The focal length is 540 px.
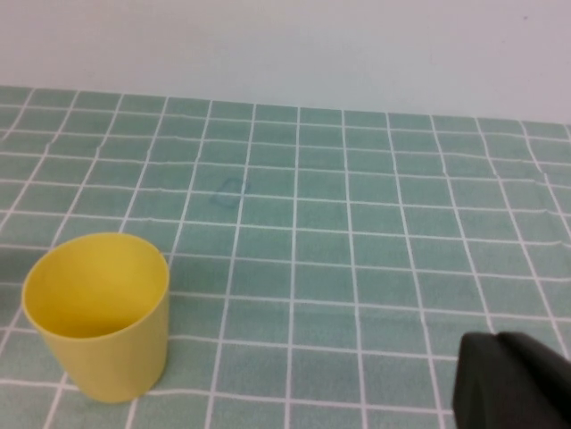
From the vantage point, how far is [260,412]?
0.34m

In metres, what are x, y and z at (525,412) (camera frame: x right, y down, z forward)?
(0.037, 0.028, 0.081)

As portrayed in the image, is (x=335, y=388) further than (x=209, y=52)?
No

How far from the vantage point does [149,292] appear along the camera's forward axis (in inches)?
13.49

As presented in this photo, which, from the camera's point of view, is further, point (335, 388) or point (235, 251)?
point (235, 251)

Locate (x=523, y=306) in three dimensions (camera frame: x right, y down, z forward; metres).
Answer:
(0.189, 0.066, 0.419)

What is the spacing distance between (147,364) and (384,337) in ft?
0.55

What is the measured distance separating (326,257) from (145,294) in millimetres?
159

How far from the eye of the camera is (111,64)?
588 mm

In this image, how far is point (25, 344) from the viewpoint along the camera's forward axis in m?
0.37

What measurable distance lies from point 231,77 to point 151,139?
0.12m

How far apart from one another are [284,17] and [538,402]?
51.5cm

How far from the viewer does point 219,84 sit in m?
0.60

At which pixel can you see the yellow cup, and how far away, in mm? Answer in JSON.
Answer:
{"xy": [98, 314], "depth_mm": 354}

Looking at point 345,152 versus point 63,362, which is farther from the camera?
point 345,152

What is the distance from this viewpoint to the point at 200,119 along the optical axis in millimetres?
582

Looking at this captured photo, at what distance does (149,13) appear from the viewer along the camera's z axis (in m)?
0.55

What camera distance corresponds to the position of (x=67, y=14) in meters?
0.55
